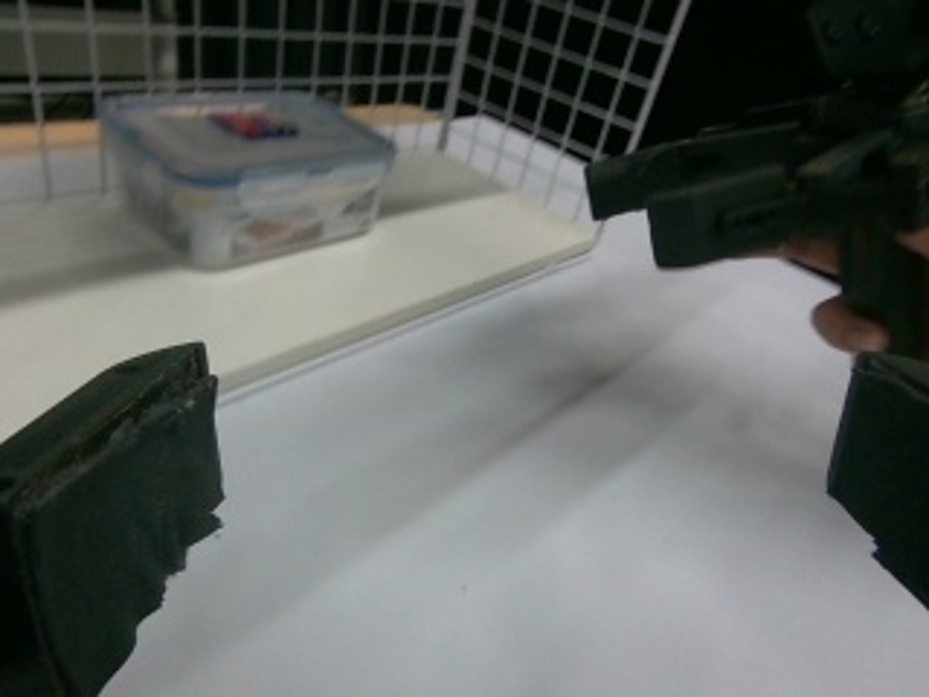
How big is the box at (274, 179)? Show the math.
Actual size ≈ 12.2 cm
Edge pixels: (122, 184), (380, 177)
Size in the image = √((380 - 122)² + (184 - 177)²) = 258 px
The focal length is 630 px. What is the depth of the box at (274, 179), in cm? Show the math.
Depth = focal length × actual size / size in the image = 630 × 12.2 / 258 = 29.8 cm
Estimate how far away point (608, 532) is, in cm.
23.7
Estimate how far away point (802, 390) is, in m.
0.36
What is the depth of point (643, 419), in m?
0.30
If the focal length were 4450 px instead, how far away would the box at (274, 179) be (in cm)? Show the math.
Depth = focal length × actual size / size in the image = 4450 × 12.2 / 258 = 210.4 cm
